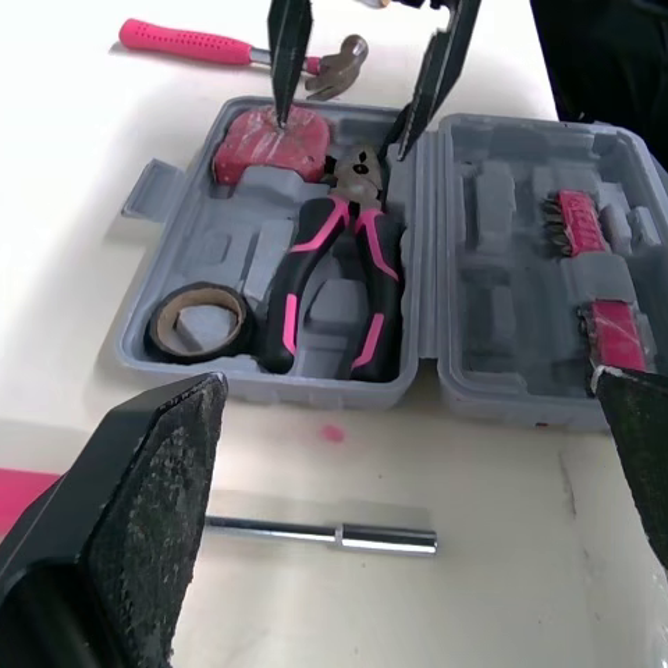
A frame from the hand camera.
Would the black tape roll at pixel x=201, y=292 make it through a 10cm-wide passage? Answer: Yes.
